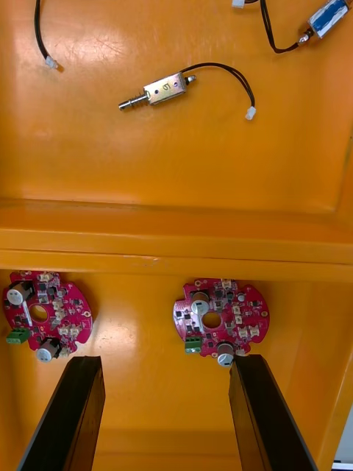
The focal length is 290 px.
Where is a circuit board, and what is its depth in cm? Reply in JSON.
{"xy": [207, 314], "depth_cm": 28.1}
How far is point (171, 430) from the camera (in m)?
0.334
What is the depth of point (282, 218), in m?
0.244
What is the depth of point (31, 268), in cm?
19.9
